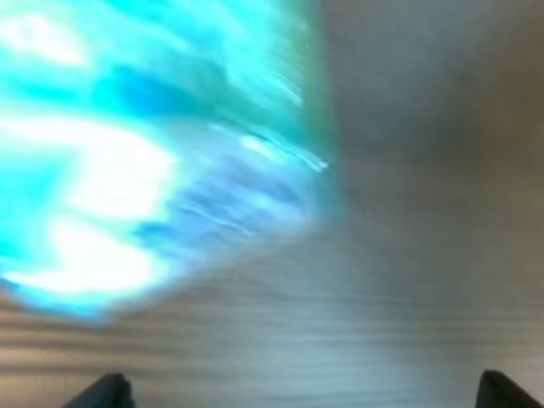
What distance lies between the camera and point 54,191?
0.376ft

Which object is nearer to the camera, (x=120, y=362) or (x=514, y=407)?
(x=514, y=407)

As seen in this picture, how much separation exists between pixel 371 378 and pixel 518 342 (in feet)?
0.20

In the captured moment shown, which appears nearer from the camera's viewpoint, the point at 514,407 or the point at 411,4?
the point at 514,407

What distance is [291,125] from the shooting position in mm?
127

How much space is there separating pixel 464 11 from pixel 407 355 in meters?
0.11

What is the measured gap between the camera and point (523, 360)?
0.21 metres

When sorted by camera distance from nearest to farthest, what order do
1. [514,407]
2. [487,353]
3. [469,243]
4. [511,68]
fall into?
[514,407] → [511,68] → [469,243] → [487,353]

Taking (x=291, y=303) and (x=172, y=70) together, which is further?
(x=291, y=303)

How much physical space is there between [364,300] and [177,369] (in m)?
0.05

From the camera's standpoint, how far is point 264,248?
0.14 m

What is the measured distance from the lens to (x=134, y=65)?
108 millimetres

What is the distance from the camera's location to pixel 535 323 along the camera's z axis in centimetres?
20.1

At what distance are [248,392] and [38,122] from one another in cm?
9.4

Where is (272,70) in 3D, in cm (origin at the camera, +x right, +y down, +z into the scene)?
(0.0, -2.7, 11.9)

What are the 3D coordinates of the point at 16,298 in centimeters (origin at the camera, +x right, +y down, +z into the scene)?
(-5.2, 2.0, 12.3)

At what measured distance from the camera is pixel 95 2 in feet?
0.33

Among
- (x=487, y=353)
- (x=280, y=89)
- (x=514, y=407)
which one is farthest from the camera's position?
(x=487, y=353)

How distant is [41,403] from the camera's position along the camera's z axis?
0.452 feet

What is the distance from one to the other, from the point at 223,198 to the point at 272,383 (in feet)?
0.21

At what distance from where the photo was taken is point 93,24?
0.10 meters

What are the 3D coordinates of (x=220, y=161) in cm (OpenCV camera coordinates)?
(-1.1, -0.9, 12.4)

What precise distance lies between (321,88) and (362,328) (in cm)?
7.6
